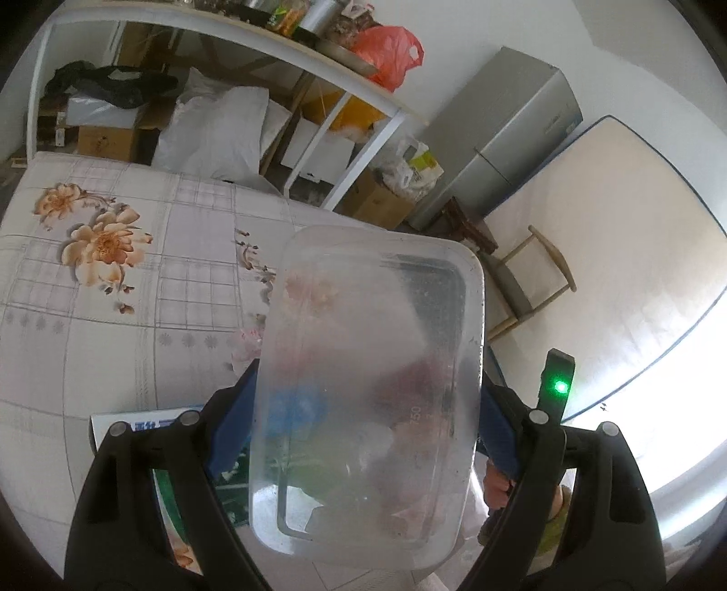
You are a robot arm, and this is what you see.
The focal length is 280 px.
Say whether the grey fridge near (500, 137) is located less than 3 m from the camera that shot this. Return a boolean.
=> True
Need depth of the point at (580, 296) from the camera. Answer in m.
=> The camera is 1.259 m from the point at (580, 296).
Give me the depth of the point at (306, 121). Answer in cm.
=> That's 131.4 cm.
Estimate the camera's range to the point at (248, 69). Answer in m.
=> 1.017 m from the camera.
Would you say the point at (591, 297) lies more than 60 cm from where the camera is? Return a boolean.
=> True
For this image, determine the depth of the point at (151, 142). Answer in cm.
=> The camera is 66.8 cm from the point at (151, 142).
